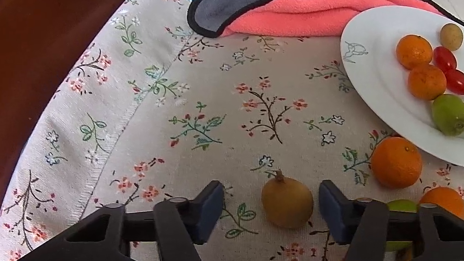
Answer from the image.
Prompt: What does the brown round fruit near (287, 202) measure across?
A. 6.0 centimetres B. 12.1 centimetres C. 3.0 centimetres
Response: C.

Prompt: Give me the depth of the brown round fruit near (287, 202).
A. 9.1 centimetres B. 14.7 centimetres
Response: B.

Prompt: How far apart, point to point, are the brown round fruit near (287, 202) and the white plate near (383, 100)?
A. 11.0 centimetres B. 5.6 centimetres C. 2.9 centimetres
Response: A.

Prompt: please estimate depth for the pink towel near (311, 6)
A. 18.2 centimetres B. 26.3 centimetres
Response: B.

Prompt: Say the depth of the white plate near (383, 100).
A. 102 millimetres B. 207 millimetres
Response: B.

